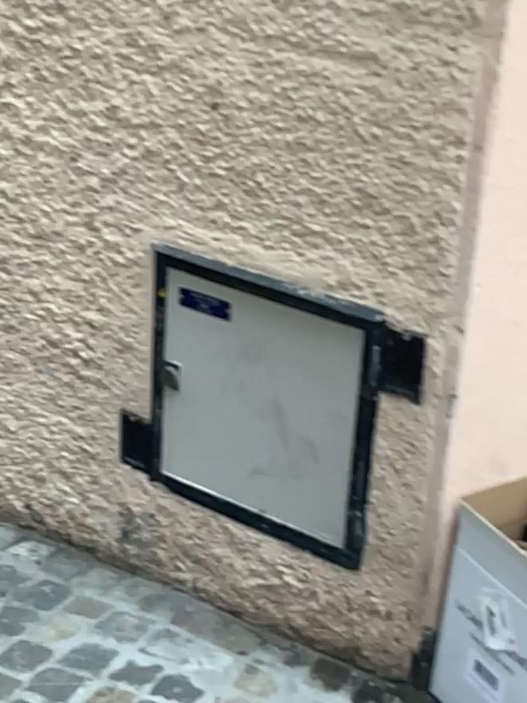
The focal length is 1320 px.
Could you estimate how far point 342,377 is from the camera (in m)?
2.44

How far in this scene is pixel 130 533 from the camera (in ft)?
9.55

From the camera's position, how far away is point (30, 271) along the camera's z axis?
2864 mm

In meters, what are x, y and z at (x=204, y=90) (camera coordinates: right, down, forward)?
(-0.11, -0.48, 2.43)

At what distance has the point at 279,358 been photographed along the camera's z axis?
8.25 feet

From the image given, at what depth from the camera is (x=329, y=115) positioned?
7.51 ft

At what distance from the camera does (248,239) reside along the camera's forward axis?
2474mm

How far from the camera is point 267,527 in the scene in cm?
266

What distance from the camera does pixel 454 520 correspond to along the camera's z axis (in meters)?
2.43

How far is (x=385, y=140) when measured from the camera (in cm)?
224
